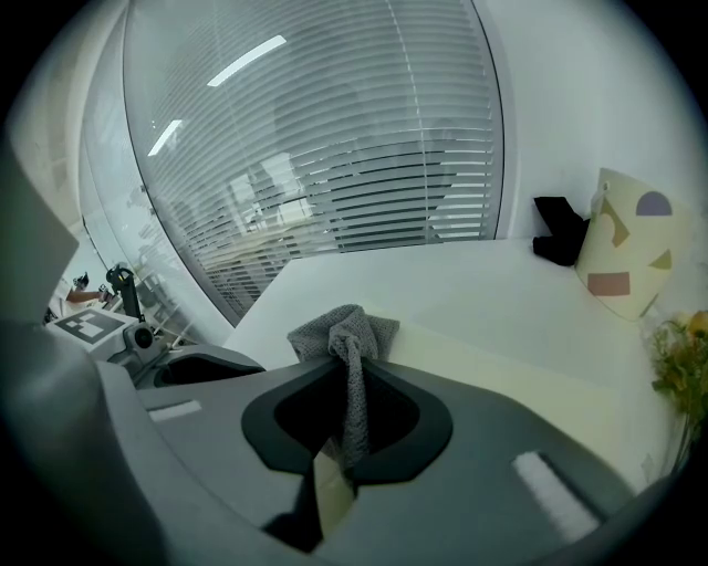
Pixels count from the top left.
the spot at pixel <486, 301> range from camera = 18.8 cm
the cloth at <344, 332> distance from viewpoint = 10.7 cm
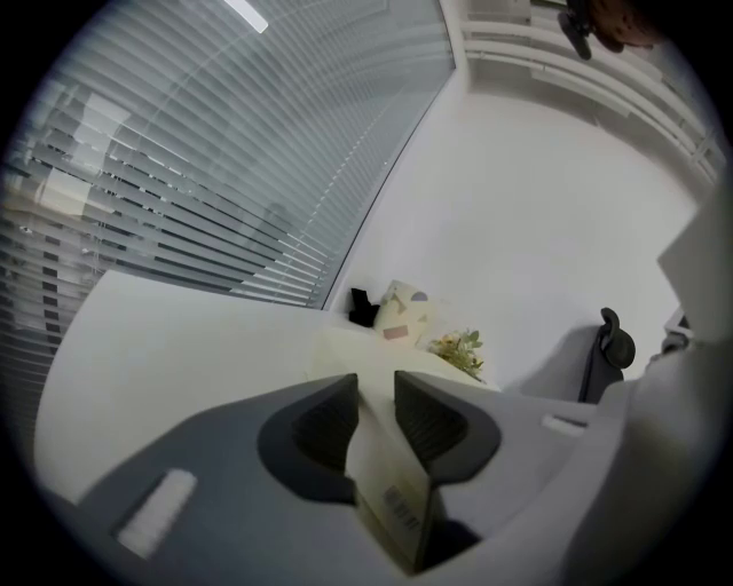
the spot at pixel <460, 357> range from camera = 46.6 cm
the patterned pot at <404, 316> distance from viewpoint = 51.9 cm
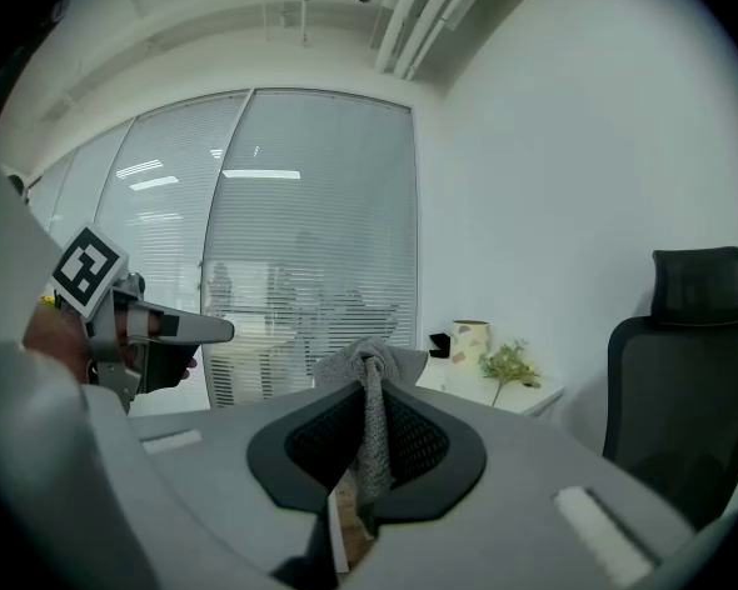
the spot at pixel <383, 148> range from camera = 92.1 cm
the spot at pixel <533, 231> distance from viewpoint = 54.4 cm
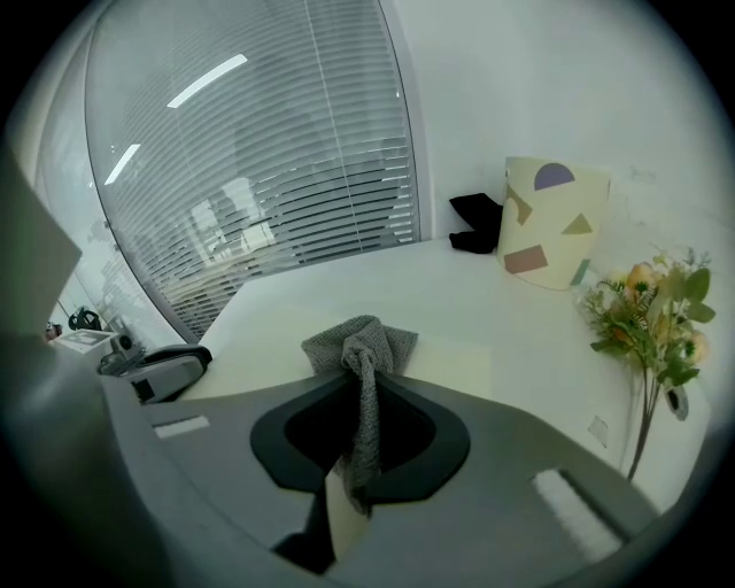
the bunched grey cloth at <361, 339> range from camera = 11.4 cm
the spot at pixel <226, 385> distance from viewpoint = 17.8 cm
